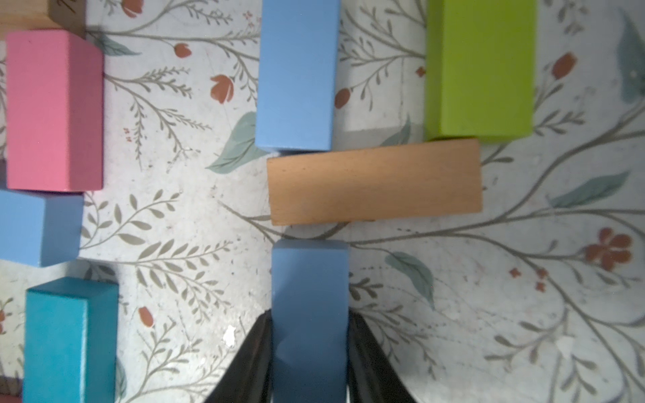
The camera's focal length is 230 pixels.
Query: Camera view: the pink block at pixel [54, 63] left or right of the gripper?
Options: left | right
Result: left
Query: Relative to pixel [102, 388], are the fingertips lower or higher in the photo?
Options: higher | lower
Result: higher
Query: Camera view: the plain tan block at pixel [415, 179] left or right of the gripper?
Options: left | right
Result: right
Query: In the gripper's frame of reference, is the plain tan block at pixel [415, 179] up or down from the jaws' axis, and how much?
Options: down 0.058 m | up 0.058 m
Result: up 0.058 m
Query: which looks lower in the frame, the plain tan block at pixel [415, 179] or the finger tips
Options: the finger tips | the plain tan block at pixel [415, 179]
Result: the finger tips
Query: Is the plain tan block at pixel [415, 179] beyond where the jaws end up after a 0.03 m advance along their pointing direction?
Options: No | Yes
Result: No
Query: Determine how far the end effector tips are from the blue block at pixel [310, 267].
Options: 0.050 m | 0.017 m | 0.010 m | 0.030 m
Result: 0.030 m
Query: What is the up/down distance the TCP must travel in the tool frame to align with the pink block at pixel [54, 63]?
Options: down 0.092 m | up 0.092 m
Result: up 0.092 m
